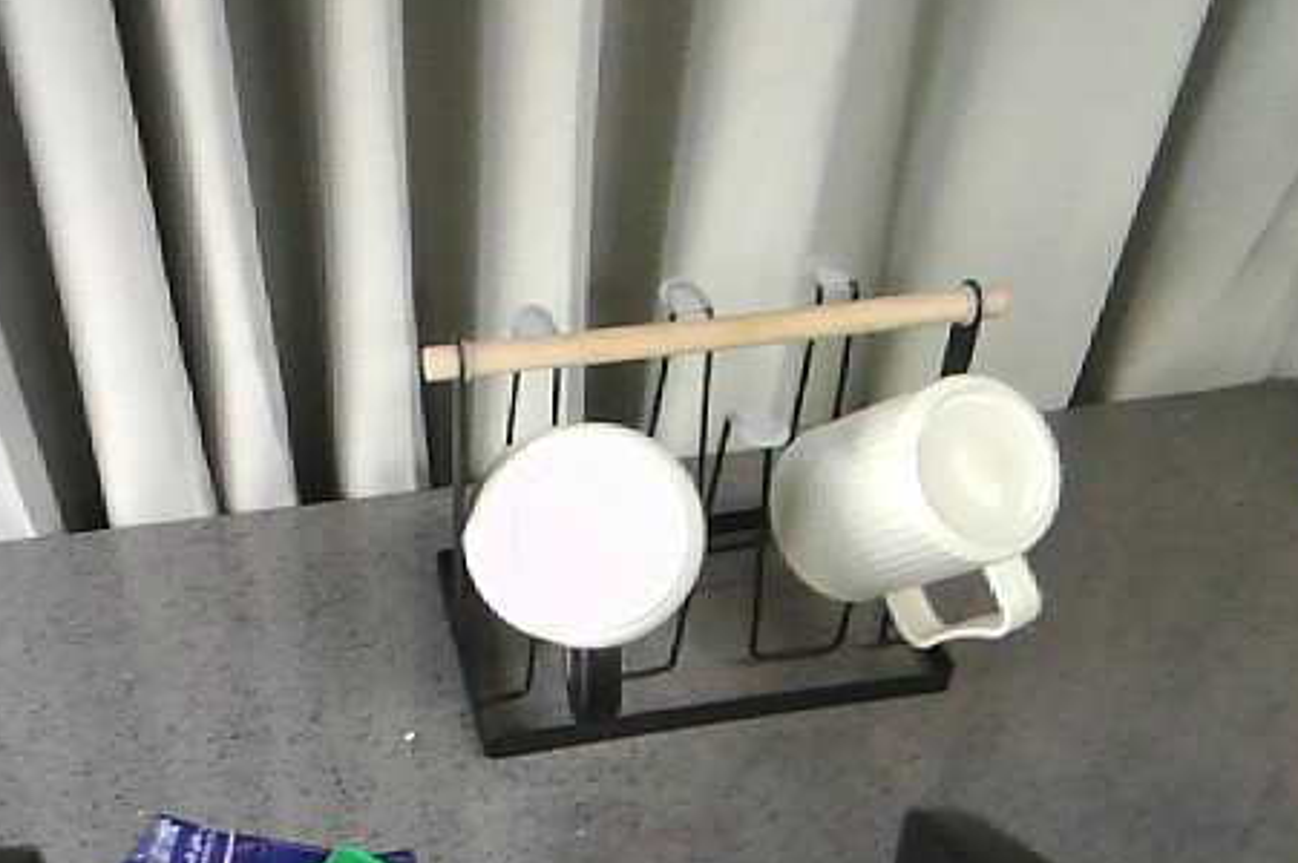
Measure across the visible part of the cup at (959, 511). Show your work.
Actual span ≈ 11.9 cm
Endpoints: (800, 574), (1057, 473)
Span in pixels = √((1057 - 800)² + (574 - 473)²) = 276 px
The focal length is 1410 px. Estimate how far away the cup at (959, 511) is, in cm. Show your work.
Depth = focal length · actual span / span in pixels = 1410 · 11.9 / 276 = 60.8 cm
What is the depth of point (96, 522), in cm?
79.9
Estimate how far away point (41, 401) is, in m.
0.736
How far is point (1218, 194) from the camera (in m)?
0.771
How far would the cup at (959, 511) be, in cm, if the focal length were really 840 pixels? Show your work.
Depth = focal length · actual span / span in pixels = 840 · 11.9 / 276 = 36.2 cm
